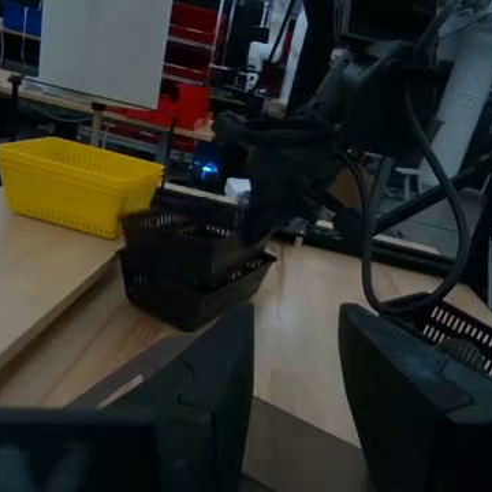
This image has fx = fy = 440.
How far must the jaws travel forward to reach the level of the black basket located at (185, 305) (inches)? Answer in JSON.
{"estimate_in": 10.7}
Is the yellow basket located at (75, 185) within a radius of 30 in around the gripper fingertips? Answer in JSON.
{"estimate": true}
Find the left/right offset of the black basket located at (185, 305) relative to the tips of the gripper. Answer in inches. Answer in JSON. Use signs: + is right.
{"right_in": -3.3}
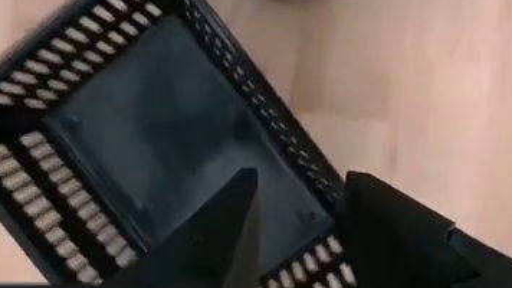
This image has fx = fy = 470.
How far must the jaws travel forward to reach the level of the black basket located at (114, 118) (inches)? Answer in JSON.
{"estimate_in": 4.5}
Find the left/right offset of the black basket located at (114, 118) relative to the tips of the gripper. Answer in inches. Answer in JSON. Positive means right.
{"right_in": -3.3}
